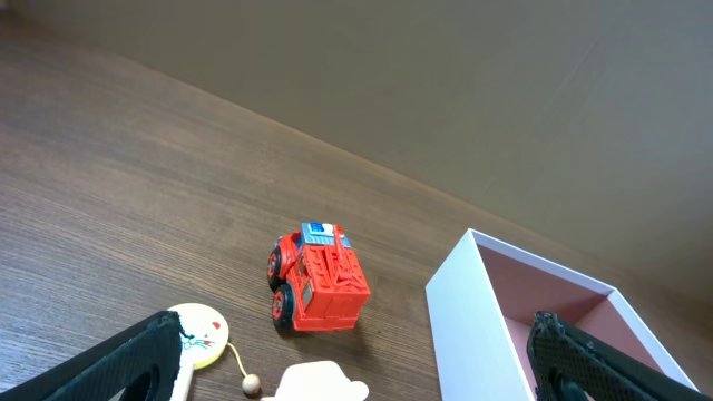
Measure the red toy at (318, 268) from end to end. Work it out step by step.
Physical size: about 8.3 cm
Opposite edges: (318, 223), (318, 330)
Size in the image = 330 - 223 = 107 px
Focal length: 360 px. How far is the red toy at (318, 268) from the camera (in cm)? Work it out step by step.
Depth = focal length * physical size / size in the image = 360 * 8.3 / 107 = 27.9 cm
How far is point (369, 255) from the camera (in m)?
0.417
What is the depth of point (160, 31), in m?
0.551
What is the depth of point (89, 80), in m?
0.473
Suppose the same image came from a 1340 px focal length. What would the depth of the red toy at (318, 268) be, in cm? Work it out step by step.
Depth = focal length * physical size / size in the image = 1340 * 8.3 / 107 = 103.9 cm
